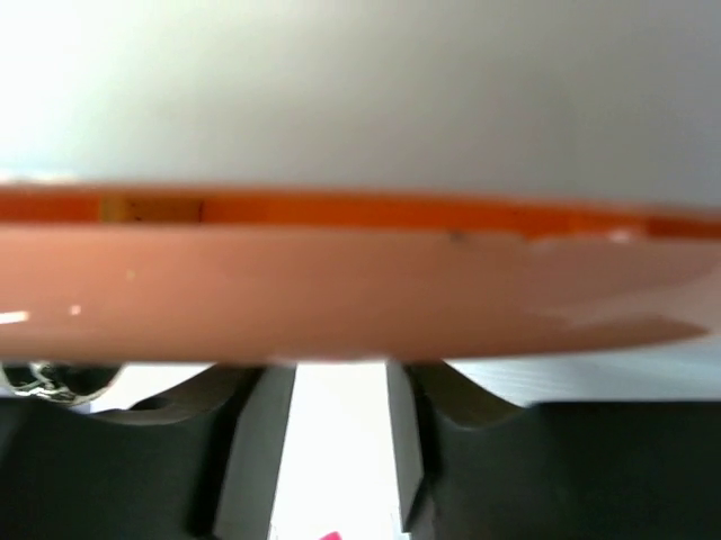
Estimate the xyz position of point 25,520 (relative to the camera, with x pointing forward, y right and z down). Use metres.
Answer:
(0.034, -0.026, 0.019)

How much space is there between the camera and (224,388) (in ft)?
0.282

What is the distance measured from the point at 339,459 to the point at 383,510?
0.160 feet

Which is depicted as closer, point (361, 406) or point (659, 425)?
point (659, 425)

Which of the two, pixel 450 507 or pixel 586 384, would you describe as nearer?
pixel 450 507

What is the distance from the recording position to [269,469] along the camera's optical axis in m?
0.107

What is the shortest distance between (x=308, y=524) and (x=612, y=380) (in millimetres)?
266

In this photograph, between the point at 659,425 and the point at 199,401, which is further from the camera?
the point at 199,401

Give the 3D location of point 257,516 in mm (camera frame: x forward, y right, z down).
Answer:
(94, -22, 52)

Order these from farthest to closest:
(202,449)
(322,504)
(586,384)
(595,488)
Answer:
(322,504) → (586,384) → (202,449) → (595,488)

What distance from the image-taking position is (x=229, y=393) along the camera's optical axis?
0.083 metres

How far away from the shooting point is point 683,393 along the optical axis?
0.189 meters

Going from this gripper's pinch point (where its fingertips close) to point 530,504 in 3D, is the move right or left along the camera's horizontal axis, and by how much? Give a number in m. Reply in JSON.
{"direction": "right", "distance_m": 0.020}

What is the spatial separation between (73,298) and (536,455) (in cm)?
4.8

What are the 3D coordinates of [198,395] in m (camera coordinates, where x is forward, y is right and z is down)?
(0.082, -0.030, 0.022)

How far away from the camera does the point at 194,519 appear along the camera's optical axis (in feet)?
0.214

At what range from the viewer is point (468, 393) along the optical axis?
0.085 meters

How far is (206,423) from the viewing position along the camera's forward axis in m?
0.064

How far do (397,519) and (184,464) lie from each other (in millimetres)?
280

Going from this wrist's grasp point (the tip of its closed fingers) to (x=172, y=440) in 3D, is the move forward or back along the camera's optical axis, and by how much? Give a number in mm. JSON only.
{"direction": "back", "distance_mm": 98}

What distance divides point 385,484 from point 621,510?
0.299 meters

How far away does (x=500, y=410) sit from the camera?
0.076 m

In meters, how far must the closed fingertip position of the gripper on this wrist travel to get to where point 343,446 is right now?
0.210

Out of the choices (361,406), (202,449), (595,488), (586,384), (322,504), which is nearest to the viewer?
(595,488)

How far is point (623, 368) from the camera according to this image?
0.204m

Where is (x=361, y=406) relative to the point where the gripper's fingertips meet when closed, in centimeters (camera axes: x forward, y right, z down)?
(16.6, 0.6, 7.6)

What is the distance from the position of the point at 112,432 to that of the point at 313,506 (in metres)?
0.351
